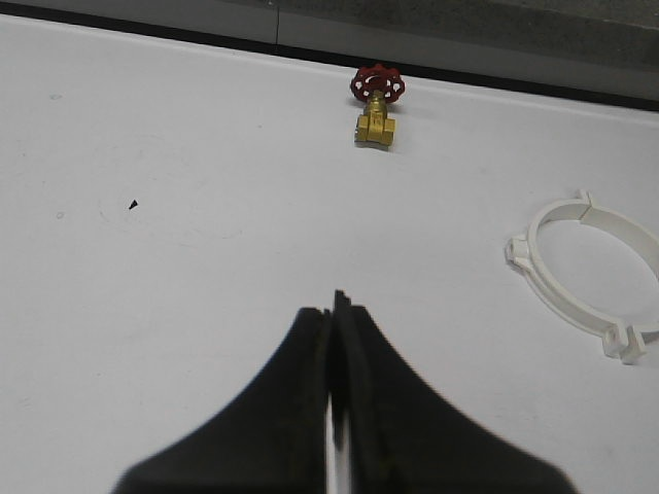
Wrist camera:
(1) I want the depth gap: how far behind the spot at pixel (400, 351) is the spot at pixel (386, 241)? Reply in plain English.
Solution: About 58 millimeters.
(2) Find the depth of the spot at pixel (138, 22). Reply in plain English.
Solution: 540 millimeters from the camera.
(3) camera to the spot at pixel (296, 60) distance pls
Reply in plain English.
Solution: I'd estimate 544 millimeters.
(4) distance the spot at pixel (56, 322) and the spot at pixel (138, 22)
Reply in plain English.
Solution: I'd say 351 millimeters.
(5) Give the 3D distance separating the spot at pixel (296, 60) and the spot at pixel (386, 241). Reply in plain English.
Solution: Around 249 millimeters, point to point.
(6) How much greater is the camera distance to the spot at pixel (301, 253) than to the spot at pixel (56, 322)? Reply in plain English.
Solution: Just about 59 millimeters.
